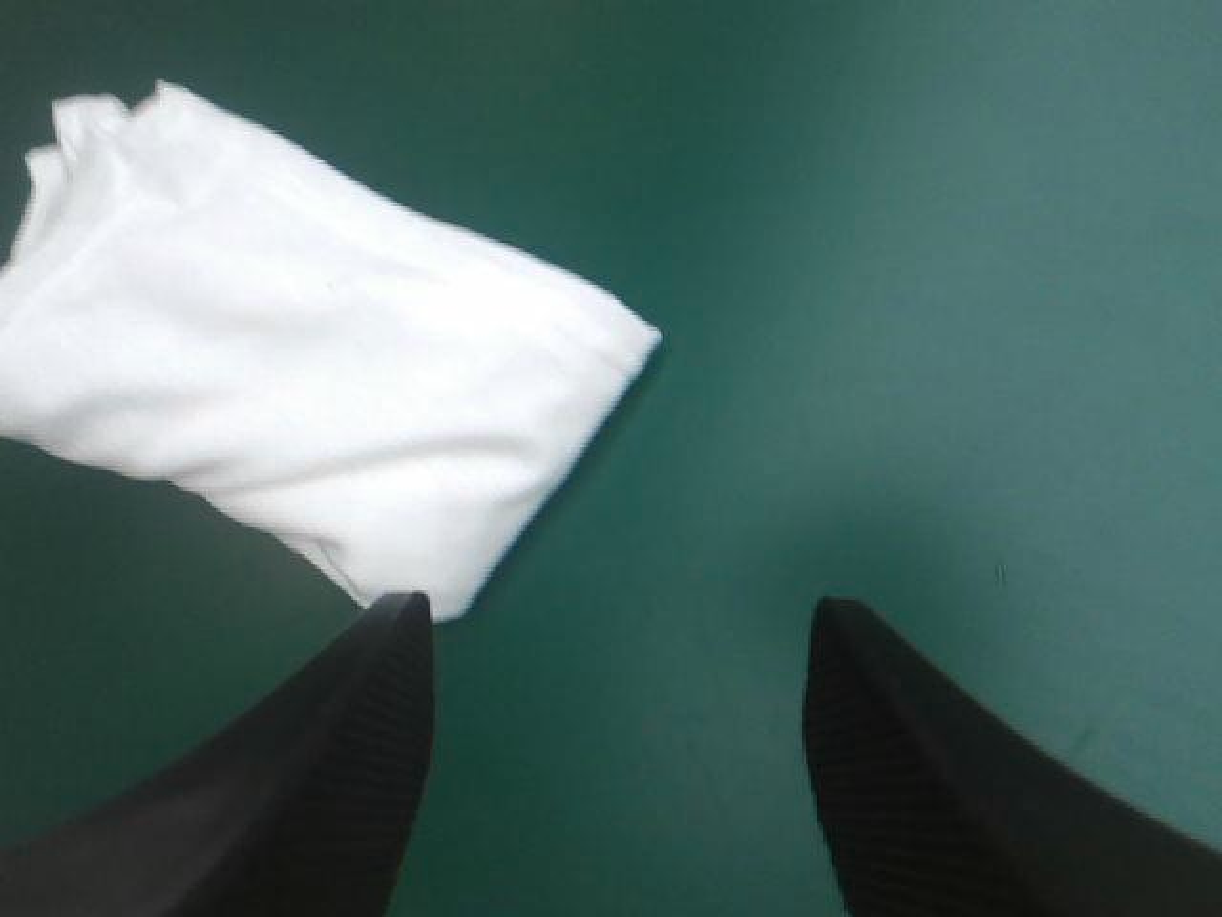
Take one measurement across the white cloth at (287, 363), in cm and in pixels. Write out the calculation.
Physical size ≈ 12.5 cm
Endpoints: (219, 507), (370, 191)
Apparent size = sqrt((370 - 219)^2 + (507 - 191)^2) = 350 px
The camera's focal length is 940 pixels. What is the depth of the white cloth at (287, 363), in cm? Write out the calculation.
Distance from the camera = focal length * physical size / apparent size = 940 * 12.5 / 350 = 33.6 cm
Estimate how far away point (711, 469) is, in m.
0.314
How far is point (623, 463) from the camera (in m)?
0.323
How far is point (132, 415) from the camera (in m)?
0.337
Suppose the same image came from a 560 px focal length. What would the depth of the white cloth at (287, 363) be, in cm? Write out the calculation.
Distance from the camera = focal length * physical size / apparent size = 560 * 12.5 / 350 = 20.0 cm
